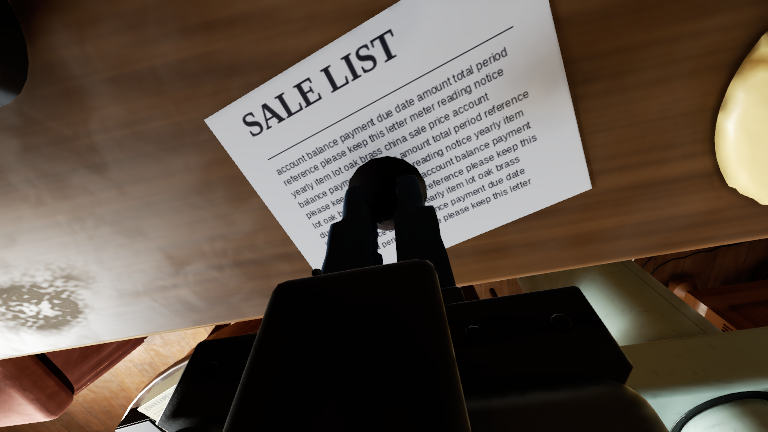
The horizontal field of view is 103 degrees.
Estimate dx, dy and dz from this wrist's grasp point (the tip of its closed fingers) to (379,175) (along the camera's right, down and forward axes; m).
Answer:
(-0.004, -0.014, -0.001)

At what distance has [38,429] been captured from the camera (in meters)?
1.975

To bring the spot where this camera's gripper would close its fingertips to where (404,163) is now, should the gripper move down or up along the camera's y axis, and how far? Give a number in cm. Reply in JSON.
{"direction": "up", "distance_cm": 2.1}

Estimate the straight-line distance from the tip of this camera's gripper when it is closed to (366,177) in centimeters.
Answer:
1.7

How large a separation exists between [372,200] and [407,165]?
0.086ft

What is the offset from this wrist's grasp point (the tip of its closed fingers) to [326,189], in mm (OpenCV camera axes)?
(-40, -11, 46)

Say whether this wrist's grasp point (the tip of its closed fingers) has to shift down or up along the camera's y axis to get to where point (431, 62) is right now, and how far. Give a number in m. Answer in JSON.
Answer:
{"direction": "up", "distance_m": 0.079}

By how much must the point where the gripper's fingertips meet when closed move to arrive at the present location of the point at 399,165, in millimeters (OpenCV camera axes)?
(7, -20, 2)

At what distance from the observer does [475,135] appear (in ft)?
0.617

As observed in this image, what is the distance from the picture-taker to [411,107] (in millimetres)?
181

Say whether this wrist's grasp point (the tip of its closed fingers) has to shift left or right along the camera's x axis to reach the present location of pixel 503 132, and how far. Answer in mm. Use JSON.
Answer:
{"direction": "right", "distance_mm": 72}

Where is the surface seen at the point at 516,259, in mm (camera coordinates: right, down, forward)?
(98, 32, 228)

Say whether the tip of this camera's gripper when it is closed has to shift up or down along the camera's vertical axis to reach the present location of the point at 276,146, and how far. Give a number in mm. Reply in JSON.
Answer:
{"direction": "up", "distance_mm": 37}

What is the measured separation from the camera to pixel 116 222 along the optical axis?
0.218 m

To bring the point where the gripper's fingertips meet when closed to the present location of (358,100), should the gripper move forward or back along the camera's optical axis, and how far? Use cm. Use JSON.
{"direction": "forward", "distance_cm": 2.2}

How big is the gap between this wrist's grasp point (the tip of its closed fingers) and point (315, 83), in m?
0.083

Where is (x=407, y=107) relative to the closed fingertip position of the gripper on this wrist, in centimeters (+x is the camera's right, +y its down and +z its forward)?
(1.3, -5.8, 2.3)

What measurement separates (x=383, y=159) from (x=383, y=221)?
34mm

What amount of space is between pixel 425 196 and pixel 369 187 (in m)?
0.032

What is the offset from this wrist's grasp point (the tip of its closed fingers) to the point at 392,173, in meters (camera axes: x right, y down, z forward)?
(0.003, -0.015, 0.000)
